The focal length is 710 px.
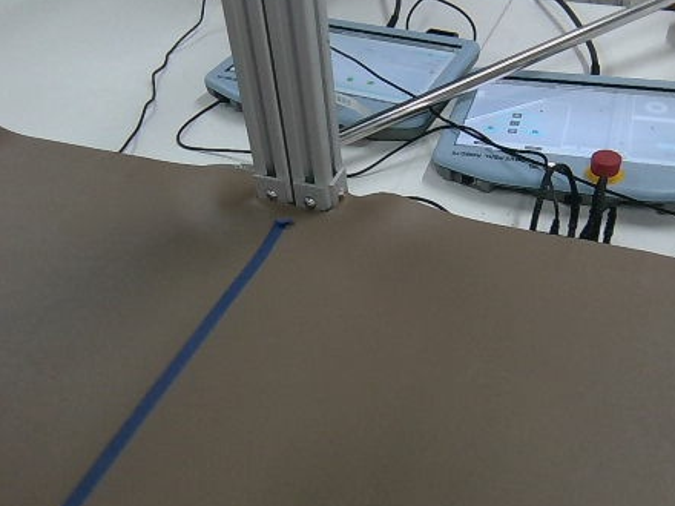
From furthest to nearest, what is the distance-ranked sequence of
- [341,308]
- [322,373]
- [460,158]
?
[460,158]
[341,308]
[322,373]

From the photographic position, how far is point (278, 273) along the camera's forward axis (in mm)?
506

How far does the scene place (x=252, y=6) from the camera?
0.467 meters

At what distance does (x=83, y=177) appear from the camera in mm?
625

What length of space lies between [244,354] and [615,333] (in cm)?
23.4

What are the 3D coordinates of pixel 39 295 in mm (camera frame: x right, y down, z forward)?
(-208, 30, 514)

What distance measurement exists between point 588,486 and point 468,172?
408 mm

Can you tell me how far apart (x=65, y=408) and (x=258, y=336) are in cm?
12.1

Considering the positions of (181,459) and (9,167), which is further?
(9,167)

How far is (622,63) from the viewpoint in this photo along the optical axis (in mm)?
908

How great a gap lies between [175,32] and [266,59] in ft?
2.255

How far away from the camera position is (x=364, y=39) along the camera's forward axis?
37.79 inches

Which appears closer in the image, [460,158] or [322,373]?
[322,373]

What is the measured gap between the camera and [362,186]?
0.748m

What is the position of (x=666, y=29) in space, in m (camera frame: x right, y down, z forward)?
(0.460, -0.313, 0.973)

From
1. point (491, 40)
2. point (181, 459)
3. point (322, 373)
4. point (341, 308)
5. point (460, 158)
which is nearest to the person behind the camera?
point (181, 459)

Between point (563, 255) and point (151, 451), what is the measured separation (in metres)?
0.299

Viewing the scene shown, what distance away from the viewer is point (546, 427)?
15.17 inches

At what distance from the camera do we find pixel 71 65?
3.456ft

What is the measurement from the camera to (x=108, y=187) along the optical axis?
60.9 centimetres

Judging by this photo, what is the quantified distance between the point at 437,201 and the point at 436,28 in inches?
16.65

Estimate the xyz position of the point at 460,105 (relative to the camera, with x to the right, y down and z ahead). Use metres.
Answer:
(0.141, -0.169, 0.809)

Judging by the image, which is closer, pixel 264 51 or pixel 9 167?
pixel 264 51
